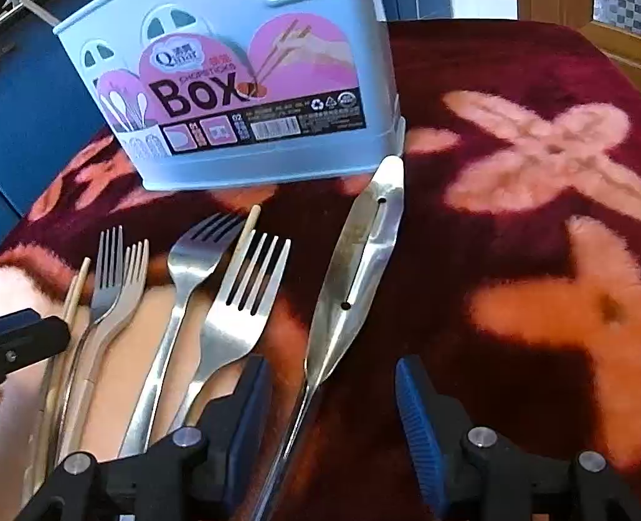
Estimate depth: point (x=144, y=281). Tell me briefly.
6.9 in or so.
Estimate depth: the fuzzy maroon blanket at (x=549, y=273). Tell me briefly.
5.1 in or so.
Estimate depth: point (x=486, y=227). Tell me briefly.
6.1 in or so.
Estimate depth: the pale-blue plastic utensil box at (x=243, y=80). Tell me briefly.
6.8 in or so.
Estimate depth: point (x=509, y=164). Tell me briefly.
7.2 in or so.
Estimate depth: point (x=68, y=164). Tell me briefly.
13.8 in or so.
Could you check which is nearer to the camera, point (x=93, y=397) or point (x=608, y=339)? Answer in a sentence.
I'd say point (x=608, y=339).
